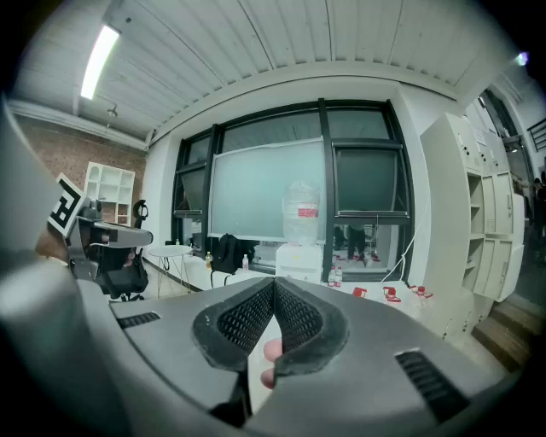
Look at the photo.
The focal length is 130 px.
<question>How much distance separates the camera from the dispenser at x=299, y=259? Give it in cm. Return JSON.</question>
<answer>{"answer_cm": 79}</answer>
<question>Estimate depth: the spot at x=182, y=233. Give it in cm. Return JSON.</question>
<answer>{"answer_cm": 212}</answer>
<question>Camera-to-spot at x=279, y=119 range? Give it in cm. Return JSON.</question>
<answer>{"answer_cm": 161}</answer>
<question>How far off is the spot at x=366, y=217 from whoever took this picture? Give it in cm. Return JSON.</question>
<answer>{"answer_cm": 115}</answer>
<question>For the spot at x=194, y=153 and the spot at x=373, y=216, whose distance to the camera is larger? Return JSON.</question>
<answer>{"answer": "spot at x=194, y=153"}</answer>
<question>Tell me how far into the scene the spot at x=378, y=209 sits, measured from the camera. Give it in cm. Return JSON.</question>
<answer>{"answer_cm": 118}</answer>
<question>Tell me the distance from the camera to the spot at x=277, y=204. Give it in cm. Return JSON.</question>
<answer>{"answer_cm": 153}</answer>
